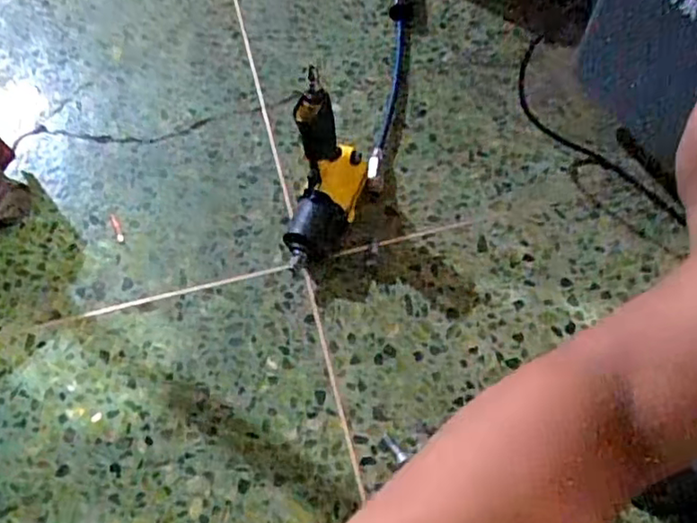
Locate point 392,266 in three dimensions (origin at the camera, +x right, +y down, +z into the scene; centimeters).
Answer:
(5.3, 0.6, 80.3)

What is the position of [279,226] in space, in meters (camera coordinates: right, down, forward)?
(-0.091, -0.047, 0.818)

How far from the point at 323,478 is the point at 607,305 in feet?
1.281

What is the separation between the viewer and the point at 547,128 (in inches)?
35.30

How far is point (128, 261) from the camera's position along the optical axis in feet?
2.609

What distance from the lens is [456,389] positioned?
28.81 inches

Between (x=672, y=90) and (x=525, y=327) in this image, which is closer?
(x=525, y=327)

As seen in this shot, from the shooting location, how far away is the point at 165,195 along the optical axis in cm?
83.6

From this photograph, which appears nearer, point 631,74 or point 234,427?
point 234,427

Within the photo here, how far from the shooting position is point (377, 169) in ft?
2.771

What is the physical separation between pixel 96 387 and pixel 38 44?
1.823ft

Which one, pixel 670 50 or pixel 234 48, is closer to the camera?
pixel 670 50

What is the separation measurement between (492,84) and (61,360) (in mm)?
696

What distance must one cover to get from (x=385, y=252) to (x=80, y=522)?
0.466 m

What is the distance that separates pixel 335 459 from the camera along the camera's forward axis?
2.284ft

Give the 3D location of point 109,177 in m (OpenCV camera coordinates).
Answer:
(-0.332, -0.116, 0.852)

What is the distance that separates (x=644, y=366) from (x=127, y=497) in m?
0.556

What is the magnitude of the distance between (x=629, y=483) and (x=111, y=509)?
21.27 inches

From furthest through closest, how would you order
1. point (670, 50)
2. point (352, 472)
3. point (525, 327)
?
point (670, 50), point (525, 327), point (352, 472)

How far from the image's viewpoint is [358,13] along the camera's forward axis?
98.4cm

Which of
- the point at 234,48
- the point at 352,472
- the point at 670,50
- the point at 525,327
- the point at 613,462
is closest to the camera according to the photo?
the point at 613,462

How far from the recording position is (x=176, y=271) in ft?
2.592

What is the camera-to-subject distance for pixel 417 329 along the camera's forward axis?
0.757 meters
